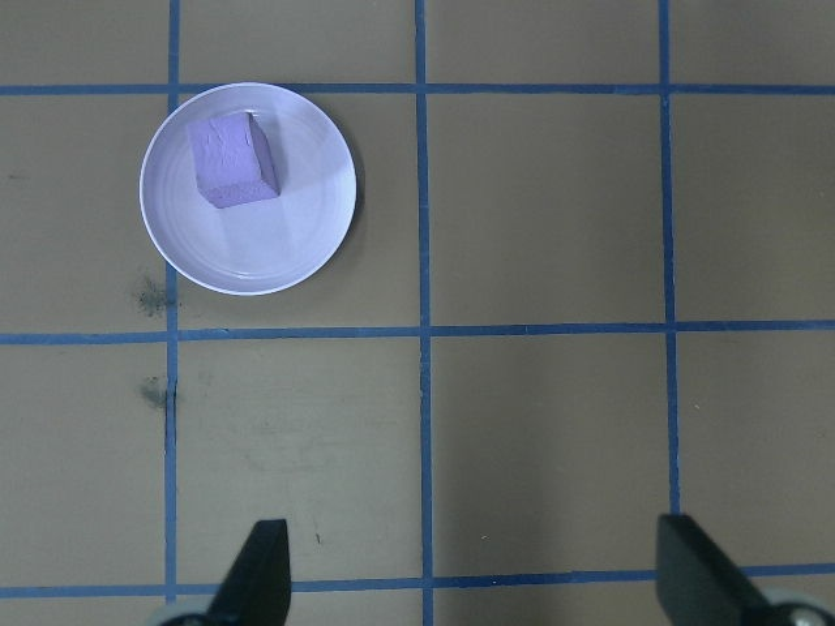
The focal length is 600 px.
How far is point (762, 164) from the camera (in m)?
0.60
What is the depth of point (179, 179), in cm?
57.2
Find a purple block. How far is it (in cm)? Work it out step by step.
Position in the image: (230, 149)
Edges: (224, 116), (241, 202)
Size in pixels = √((241 - 224)² + (202 - 116)²) = 88 px
Physical size ≈ 7.6 cm
Depth = focal length · physical size / size in pixels = 600 · 7.6 / 88 = 51.8 cm
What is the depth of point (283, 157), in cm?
58.2
